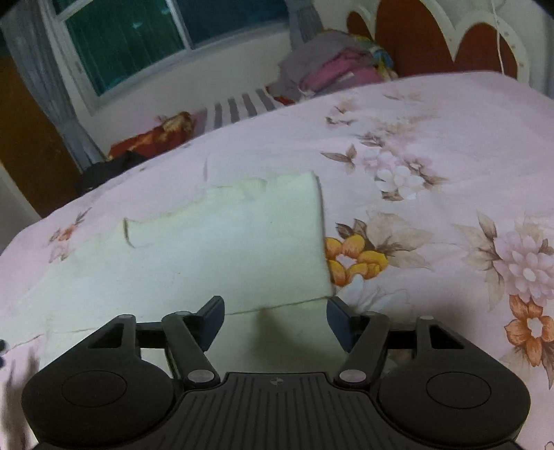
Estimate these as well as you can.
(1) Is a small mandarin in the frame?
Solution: no
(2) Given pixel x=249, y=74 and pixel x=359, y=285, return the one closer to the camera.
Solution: pixel x=359, y=285
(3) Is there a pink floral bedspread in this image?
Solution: yes
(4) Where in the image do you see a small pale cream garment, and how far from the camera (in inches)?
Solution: x=225, y=242, 10.5 in
